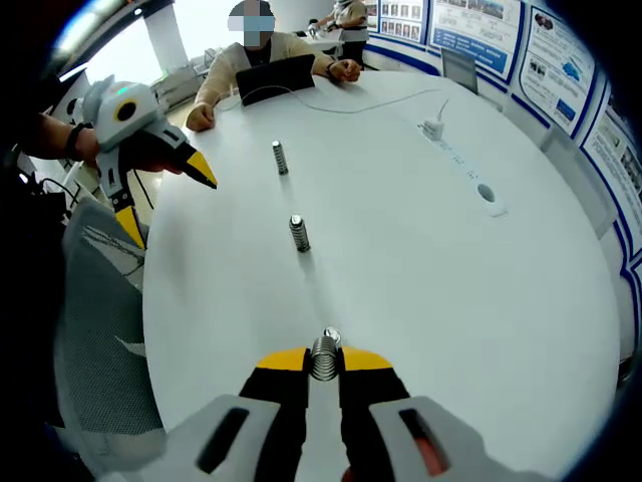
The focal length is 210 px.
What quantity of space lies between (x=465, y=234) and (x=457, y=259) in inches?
1.83

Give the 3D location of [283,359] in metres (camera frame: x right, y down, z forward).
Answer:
(-0.019, 0.050, 0.085)

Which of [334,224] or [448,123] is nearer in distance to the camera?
[334,224]

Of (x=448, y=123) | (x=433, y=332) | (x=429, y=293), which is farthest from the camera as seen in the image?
(x=448, y=123)

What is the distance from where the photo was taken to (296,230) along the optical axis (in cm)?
20.8

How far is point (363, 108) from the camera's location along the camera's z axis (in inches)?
16.40

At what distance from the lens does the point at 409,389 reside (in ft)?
0.557

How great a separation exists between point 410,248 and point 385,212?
0.197 ft

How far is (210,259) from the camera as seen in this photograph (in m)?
0.250

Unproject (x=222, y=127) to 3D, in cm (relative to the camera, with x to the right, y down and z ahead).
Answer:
(-26.3, -31.1, 42.7)

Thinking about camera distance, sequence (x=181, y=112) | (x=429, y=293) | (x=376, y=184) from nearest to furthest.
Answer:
(x=429, y=293) < (x=376, y=184) < (x=181, y=112)

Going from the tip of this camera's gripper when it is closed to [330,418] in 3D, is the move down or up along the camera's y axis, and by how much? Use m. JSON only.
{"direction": "down", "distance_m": 0.107}

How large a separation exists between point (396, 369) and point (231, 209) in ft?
0.980

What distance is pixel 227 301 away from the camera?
0.223m

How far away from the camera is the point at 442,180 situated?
0.298m

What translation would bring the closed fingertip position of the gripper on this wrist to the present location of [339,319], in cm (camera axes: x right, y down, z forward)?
(1.1, 1.2, 8.5)

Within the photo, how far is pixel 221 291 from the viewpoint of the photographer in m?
0.229

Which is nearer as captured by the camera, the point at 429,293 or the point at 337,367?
the point at 337,367

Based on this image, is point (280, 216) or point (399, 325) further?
point (280, 216)

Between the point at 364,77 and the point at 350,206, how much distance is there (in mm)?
616

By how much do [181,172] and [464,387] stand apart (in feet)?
1.401

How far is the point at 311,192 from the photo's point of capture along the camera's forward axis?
0.292 meters

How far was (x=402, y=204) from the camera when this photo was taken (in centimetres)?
27.6

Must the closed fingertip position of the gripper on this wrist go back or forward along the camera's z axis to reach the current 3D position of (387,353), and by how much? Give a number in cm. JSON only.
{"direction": "forward", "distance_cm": 6.5}

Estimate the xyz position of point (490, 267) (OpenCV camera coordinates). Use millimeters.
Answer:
(226, 25, 224)

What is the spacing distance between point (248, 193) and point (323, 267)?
0.553 feet

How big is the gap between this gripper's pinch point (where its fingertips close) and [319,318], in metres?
0.088
